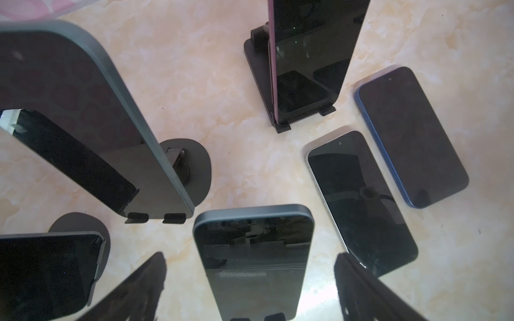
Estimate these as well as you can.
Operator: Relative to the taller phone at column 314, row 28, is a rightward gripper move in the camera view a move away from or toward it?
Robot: toward
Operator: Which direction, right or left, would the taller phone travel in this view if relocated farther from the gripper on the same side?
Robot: right
